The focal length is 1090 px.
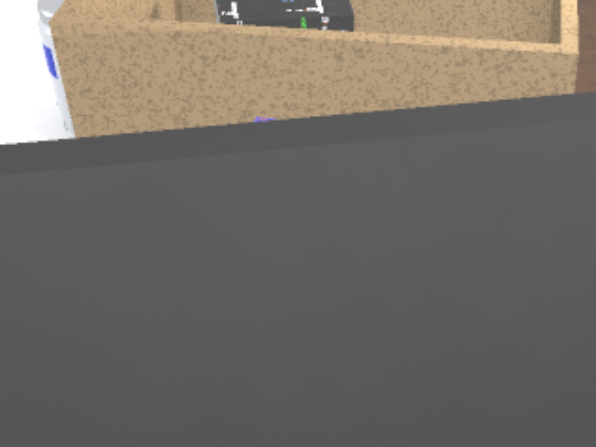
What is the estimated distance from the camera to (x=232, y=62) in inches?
31.88

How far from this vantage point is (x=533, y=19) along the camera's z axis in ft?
3.31

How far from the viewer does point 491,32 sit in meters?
1.03

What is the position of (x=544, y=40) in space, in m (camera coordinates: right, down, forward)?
(0.233, -0.175, 1.021)

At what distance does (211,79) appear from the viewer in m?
0.82

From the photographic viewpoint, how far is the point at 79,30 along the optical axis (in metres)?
0.82

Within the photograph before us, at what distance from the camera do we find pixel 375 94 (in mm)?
803

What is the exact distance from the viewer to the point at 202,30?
0.80 meters

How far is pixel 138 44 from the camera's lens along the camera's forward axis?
0.81 metres

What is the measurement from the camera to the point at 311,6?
3.038ft
